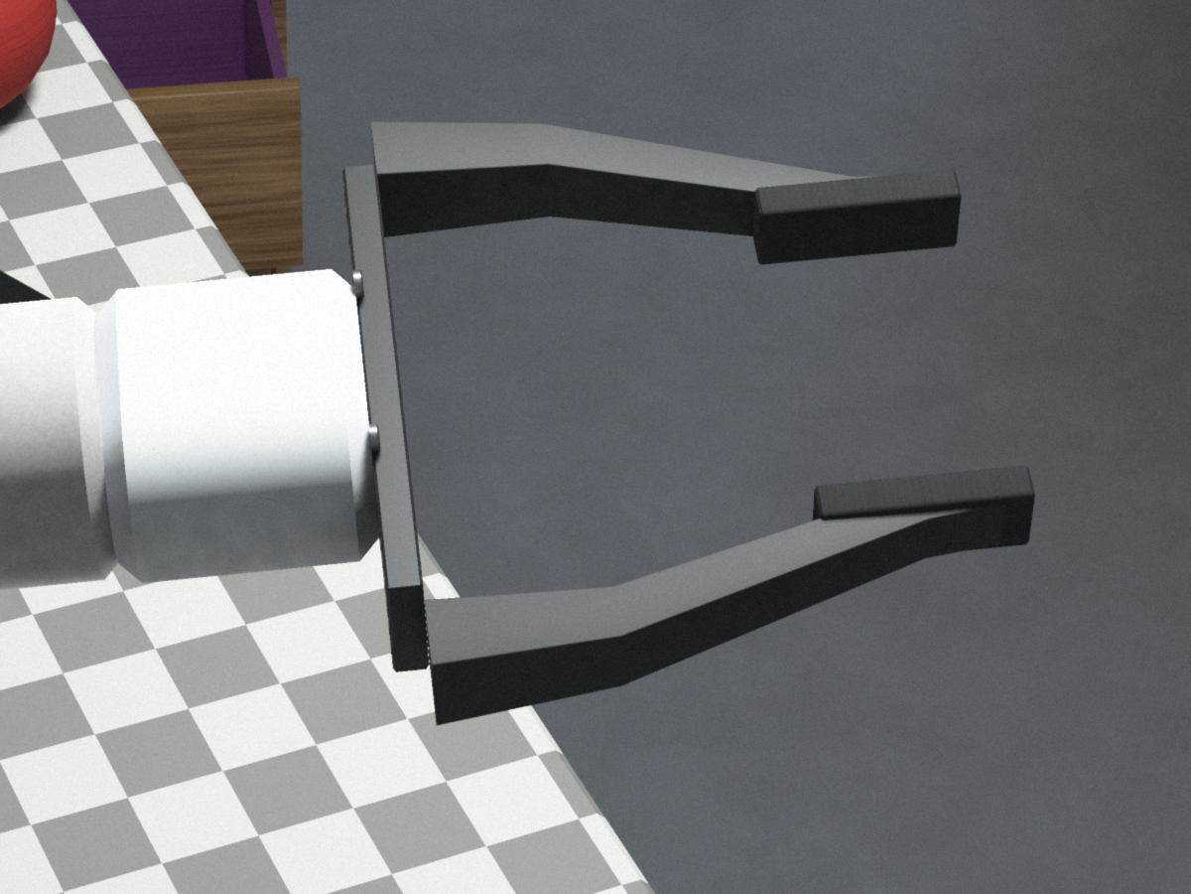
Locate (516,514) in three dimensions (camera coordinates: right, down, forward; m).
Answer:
(-0.048, 0.041, 2.277)

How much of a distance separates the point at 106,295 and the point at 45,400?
323 mm

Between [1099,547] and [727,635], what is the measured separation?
1694 mm

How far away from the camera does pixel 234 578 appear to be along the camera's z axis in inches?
33.02

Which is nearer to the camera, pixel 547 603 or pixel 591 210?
pixel 547 603

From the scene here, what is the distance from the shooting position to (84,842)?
0.77m

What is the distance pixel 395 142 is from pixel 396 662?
102 millimetres

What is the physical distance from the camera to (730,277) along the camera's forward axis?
248.3 centimetres

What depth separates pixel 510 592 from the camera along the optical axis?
2219mm

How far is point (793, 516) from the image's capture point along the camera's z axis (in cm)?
228.6

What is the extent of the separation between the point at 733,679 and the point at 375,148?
1.52 meters

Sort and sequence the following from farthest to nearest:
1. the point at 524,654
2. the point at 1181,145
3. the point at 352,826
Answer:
1. the point at 1181,145
2. the point at 352,826
3. the point at 524,654

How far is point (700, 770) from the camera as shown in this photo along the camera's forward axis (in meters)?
2.10

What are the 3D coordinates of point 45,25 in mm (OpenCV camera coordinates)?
(-143, -109, 962)

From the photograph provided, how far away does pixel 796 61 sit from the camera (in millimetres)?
2700

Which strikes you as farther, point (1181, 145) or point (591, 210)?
point (1181, 145)

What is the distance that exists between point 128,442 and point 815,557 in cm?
11.3

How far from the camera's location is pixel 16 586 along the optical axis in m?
0.62

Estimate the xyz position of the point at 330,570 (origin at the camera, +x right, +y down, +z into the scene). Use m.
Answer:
(-0.060, 0.028, 0.842)

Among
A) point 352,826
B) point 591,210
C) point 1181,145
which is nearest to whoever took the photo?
point 591,210

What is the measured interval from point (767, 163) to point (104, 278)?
1.024ft

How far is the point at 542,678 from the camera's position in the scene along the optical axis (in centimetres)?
59.4
